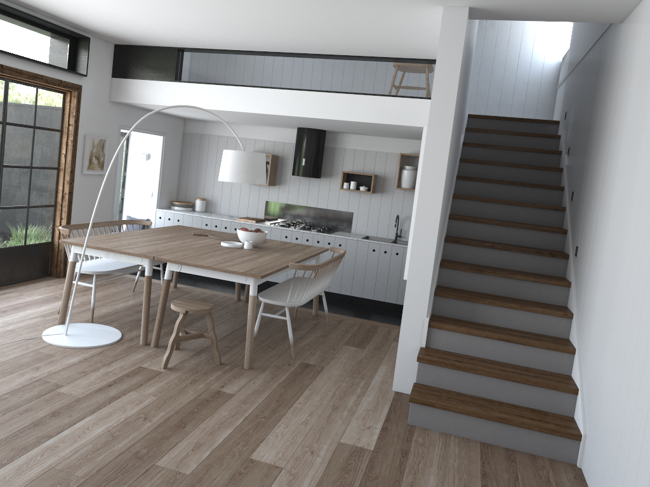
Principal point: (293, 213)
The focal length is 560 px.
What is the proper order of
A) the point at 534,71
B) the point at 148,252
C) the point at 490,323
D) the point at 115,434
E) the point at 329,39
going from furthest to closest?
1. the point at 534,71
2. the point at 329,39
3. the point at 148,252
4. the point at 490,323
5. the point at 115,434

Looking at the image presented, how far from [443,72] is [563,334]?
2.11 meters

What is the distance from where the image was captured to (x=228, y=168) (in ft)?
16.7

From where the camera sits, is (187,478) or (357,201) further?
(357,201)

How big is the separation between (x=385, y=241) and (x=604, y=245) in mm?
4279

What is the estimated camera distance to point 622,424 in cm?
270

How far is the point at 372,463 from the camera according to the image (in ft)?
10.2

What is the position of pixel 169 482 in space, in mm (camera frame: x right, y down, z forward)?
(-596, 1307, 2725)

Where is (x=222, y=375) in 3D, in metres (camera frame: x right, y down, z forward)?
(-0.52, 1.20, 4.15)

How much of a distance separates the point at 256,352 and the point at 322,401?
39.6 inches

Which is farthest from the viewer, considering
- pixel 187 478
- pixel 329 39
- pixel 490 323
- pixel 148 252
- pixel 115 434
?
pixel 329 39

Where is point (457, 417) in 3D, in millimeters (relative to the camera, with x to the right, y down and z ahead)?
(1055, 1304, 3579)

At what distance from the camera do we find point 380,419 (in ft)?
12.1

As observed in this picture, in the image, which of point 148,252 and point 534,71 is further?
point 534,71

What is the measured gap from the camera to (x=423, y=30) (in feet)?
15.5

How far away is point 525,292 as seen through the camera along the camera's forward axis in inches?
175

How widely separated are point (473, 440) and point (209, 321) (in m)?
2.06

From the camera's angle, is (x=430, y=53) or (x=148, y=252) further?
(x=430, y=53)

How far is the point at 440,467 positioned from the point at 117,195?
6469mm

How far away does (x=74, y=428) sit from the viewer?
3.13 m

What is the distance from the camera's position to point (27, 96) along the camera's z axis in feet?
19.4

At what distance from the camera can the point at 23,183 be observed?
6009 millimetres

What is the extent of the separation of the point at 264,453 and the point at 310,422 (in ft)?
1.71
